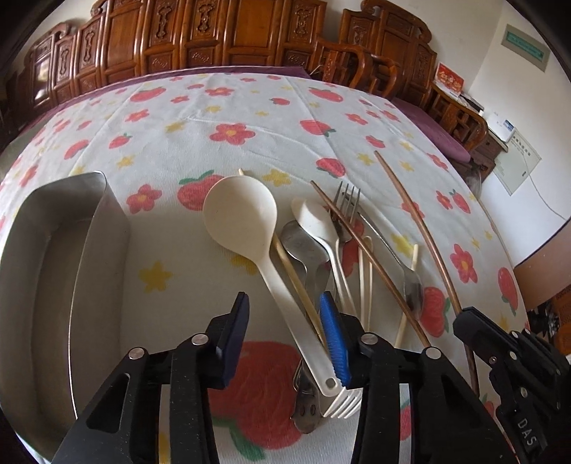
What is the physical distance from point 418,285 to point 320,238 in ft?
0.310

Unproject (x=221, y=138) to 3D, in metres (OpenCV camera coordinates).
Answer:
(-0.077, -0.126, 0.235)

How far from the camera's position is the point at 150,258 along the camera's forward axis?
14.4 centimetres

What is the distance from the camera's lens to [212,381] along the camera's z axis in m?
0.063

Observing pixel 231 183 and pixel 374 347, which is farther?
pixel 231 183

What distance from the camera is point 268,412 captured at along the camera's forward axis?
105mm

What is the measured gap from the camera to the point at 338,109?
0.352 m

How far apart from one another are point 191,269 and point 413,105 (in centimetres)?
148.4

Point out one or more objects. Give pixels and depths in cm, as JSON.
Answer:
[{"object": "smaller white plastic spoon", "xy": [314, 218], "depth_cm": 16.7}, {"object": "rectangular stainless-steel tray", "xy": [107, 221], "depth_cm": 10.8}, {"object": "large cream plastic spoon", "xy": [246, 221], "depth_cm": 16.4}, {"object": "steel fork", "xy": [348, 200], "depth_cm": 21.1}]

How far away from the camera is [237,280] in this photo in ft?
0.489

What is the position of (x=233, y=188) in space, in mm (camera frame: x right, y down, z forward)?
(-40, -42, 163)

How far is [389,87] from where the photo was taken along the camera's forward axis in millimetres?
538

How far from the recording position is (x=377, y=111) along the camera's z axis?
15.97 inches

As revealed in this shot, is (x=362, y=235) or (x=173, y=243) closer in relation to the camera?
(x=173, y=243)

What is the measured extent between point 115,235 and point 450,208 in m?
0.391

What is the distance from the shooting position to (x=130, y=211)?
161mm

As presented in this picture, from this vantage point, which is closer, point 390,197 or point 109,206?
point 109,206

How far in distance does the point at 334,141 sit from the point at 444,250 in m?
0.201
